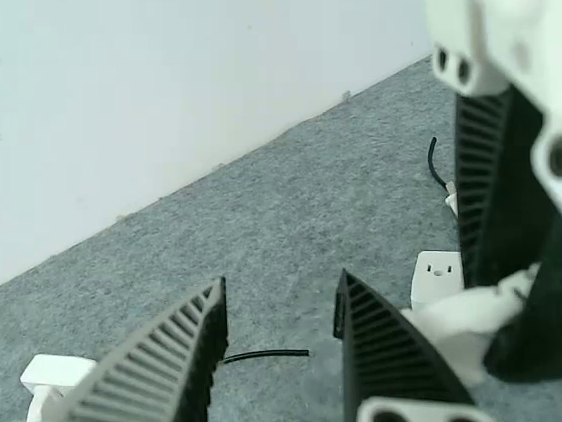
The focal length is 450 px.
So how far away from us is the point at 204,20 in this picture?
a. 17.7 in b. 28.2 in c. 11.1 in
a. 17.7 in
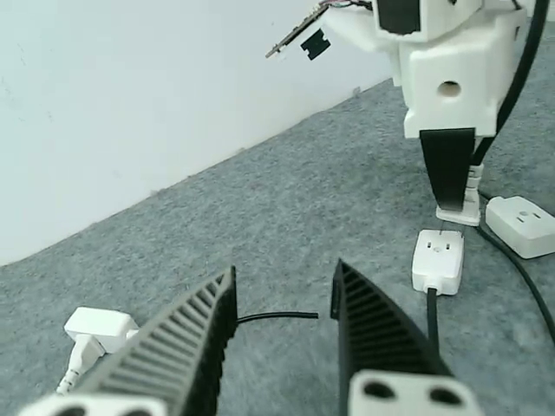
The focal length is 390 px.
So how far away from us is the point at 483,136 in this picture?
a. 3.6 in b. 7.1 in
b. 7.1 in
